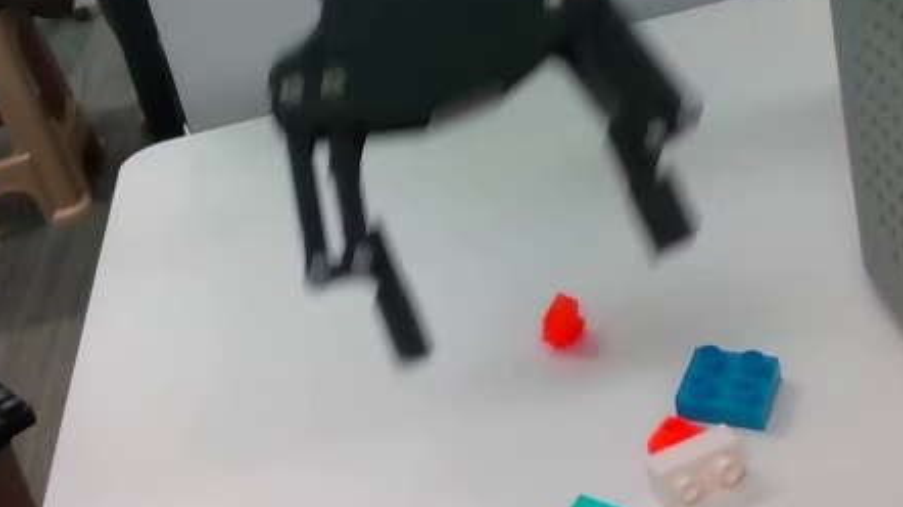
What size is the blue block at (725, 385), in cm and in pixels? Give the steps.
True span ≈ 3.2 cm
Edge pixels: (684, 380), (775, 393)
Span in the image = √((775 − 684)² + (393 − 380)²) = 92 px
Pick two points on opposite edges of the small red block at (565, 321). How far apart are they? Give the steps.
True span ≈ 2.1 cm
Edge pixels: (553, 346), (575, 301)
Span in the image = √((575 − 553)² + (346 − 301)²) = 50 px
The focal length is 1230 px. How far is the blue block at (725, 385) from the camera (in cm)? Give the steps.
Distance = focal length × true span / span in the image = 1230 × 3.2 / 92 = 42.8 cm
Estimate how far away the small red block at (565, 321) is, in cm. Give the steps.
Distance = focal length × true span / span in the image = 1230 × 2.1 / 50 = 51.7 cm
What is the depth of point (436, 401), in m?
0.494
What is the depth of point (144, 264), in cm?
65.0
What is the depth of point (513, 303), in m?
0.545
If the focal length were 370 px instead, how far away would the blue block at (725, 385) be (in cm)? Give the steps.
Distance = focal length × true span / span in the image = 370 × 3.2 / 92 = 12.9 cm
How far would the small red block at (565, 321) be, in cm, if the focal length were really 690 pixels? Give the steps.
Distance = focal length × true span / span in the image = 690 × 2.1 / 50 = 29.0 cm
